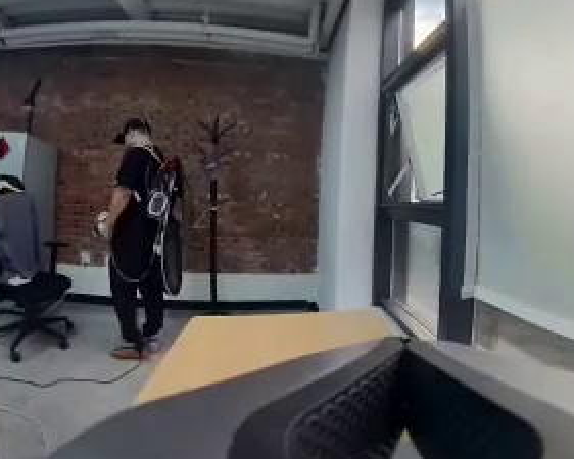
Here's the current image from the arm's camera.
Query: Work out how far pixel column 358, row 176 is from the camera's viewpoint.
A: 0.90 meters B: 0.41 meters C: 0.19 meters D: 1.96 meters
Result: D: 1.96 meters
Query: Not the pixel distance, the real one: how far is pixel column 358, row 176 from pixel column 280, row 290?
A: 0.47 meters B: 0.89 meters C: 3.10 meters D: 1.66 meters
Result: D: 1.66 meters
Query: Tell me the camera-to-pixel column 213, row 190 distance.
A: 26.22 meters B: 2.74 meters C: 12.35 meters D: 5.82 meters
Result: B: 2.74 meters
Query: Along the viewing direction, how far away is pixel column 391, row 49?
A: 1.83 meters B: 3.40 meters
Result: A: 1.83 meters
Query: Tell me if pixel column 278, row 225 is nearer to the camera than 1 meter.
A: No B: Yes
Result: A: No
